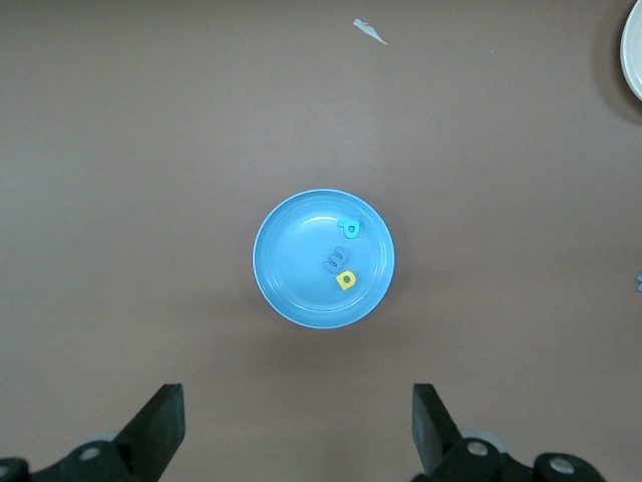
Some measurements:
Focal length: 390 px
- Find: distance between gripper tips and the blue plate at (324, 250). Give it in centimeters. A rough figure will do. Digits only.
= 40
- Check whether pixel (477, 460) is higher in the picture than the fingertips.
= no
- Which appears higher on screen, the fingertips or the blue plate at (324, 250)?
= the blue plate at (324, 250)
